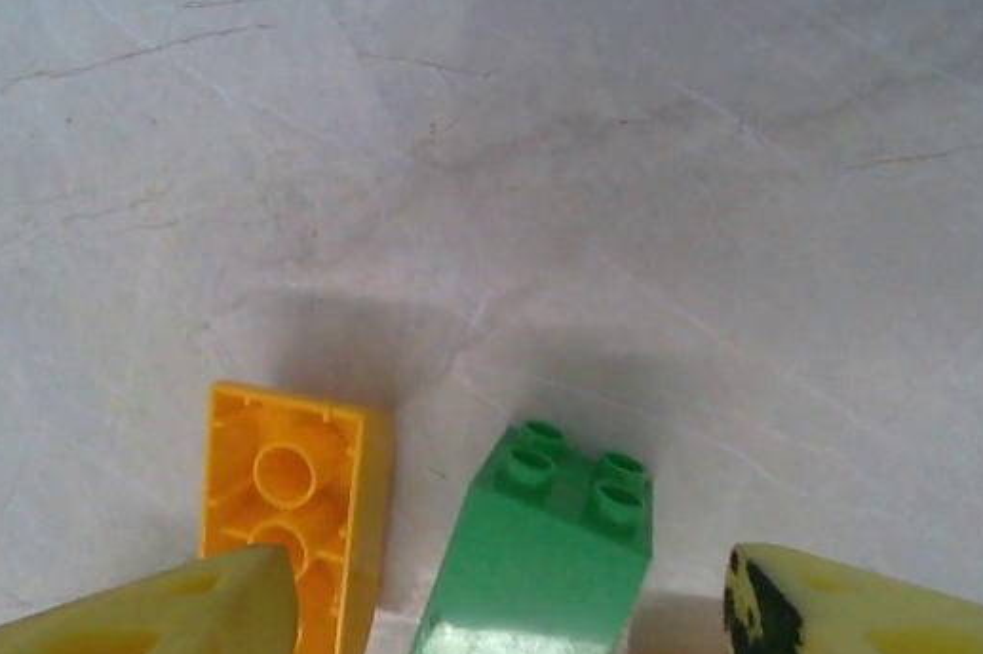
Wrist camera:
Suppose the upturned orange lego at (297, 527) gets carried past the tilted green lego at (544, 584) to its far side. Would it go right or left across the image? Right
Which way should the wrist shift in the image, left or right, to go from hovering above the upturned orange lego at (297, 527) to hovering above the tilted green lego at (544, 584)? Right
